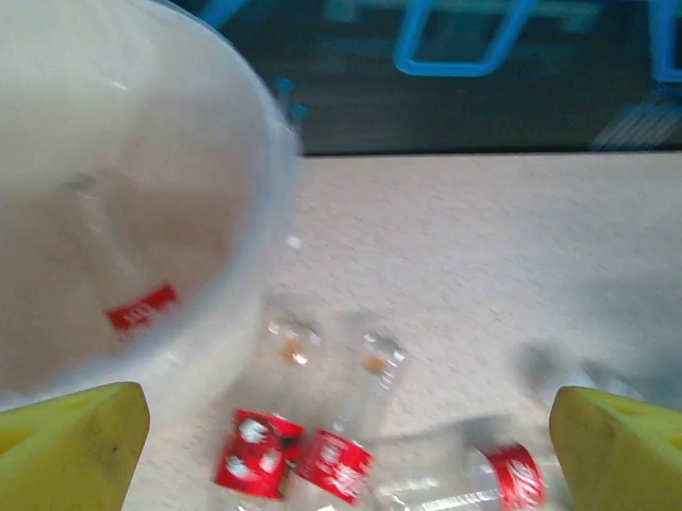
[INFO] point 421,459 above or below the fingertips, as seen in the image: Below
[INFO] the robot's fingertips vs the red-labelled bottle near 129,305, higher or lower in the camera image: Lower
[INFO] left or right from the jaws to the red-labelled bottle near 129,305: Left
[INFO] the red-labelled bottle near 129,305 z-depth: 36.4 cm
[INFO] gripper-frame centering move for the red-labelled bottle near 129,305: Left 19.2 cm, down 13.2 cm
